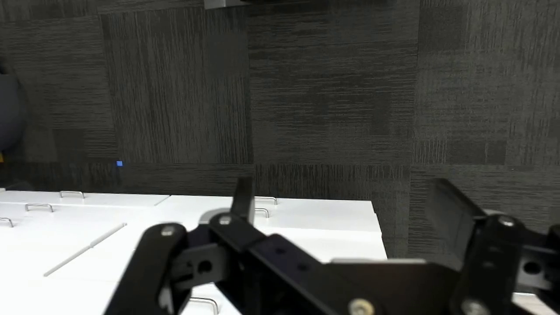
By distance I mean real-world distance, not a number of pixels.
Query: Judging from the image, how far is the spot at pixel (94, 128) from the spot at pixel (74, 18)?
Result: About 0.46 meters
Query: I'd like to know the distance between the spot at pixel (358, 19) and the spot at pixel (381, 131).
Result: About 0.41 meters
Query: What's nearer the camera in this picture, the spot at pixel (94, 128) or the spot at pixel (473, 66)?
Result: The spot at pixel (473, 66)
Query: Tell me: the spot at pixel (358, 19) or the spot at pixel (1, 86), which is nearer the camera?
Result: The spot at pixel (358, 19)
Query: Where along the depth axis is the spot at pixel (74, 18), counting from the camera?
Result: About 1.32 meters
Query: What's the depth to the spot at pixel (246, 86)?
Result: About 1.26 meters
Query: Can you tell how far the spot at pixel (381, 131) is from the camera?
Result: About 1.22 meters
